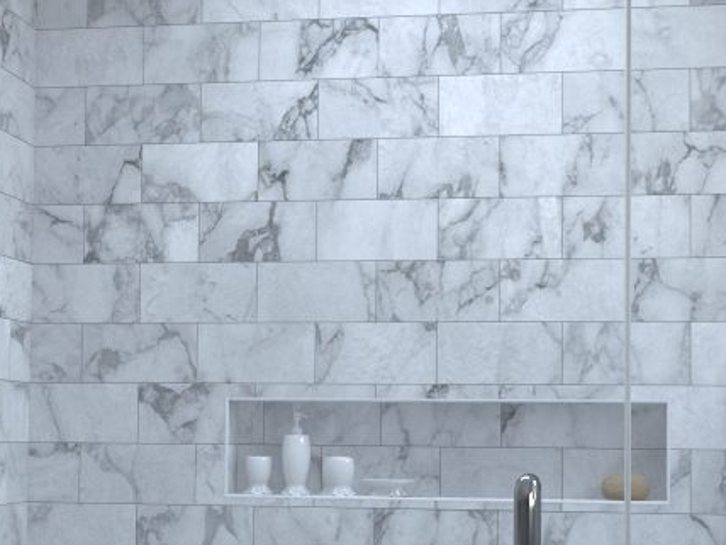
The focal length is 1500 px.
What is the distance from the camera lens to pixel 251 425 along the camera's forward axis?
19.1 ft

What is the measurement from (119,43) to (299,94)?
0.83m

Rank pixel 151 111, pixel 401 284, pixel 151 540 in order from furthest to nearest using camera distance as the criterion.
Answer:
1. pixel 151 111
2. pixel 401 284
3. pixel 151 540

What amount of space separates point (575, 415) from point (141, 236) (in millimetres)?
1892

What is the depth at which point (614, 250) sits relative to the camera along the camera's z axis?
6.01 meters

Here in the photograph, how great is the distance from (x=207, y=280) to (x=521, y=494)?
4.66m

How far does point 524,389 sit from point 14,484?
1.98 metres

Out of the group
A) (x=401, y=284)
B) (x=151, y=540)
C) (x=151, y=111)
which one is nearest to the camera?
(x=151, y=540)

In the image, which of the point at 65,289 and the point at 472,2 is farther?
the point at 472,2

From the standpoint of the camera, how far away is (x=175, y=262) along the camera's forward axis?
6.08 metres

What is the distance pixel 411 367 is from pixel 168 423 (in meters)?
0.96

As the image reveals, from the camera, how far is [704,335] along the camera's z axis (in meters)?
5.85

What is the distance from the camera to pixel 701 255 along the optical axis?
6.00 metres

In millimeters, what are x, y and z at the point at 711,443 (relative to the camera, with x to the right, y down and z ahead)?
(1311, 646, 5658)

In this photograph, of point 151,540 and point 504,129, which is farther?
point 504,129

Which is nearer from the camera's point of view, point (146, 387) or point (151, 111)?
point (146, 387)

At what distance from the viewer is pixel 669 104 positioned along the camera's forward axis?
628 cm

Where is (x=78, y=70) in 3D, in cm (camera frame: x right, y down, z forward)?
(-122, -86, 651)

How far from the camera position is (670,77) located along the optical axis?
6327mm

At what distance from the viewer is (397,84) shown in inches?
251

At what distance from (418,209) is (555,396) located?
96 centimetres

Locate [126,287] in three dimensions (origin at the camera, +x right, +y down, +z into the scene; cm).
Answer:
(-95, 6, 605)

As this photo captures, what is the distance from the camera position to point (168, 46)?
256 inches
